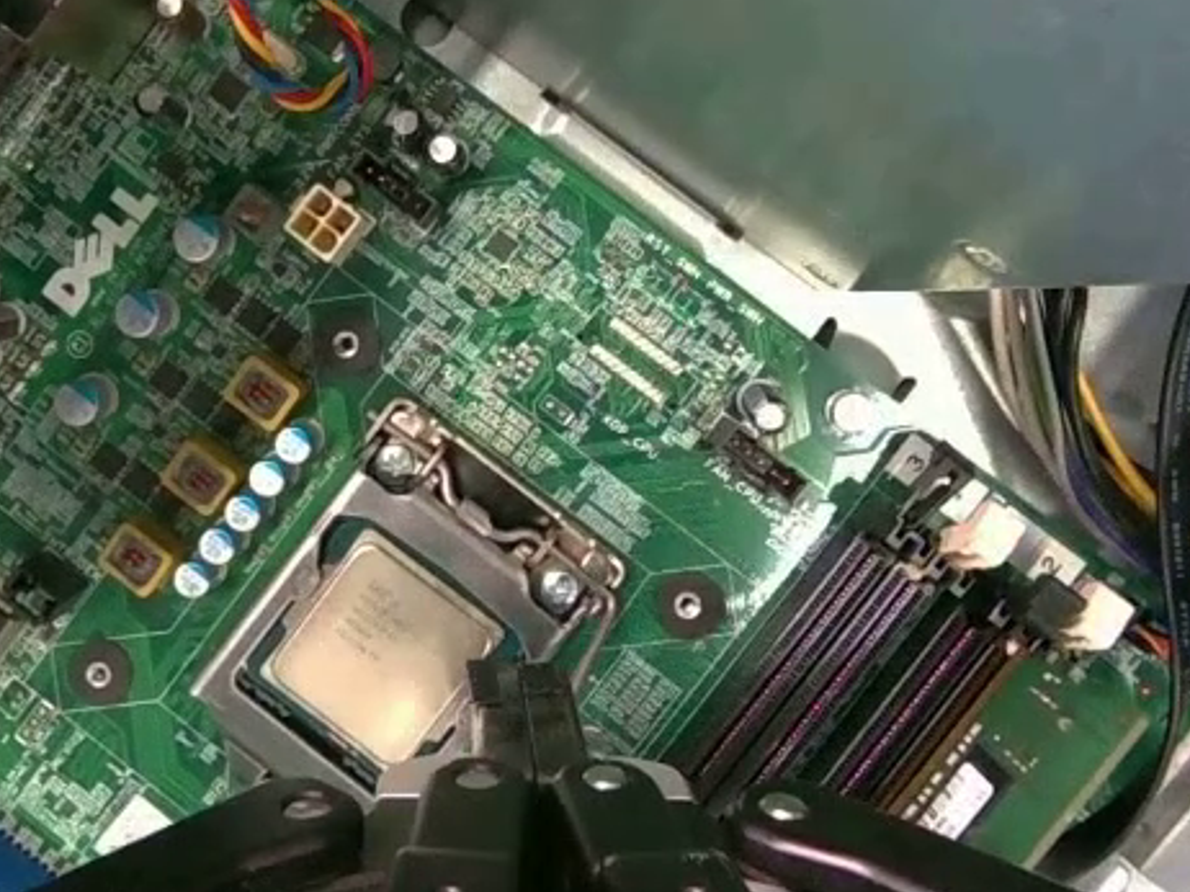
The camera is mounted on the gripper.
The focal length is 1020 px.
i need the depth for the cpu near (x=382, y=632)
Measure in m.

0.176m

the cpu near (x=382, y=632), width
Measure in m.

0.030m

The green board near (x=482, y=277) — depth (m)?

0.181m

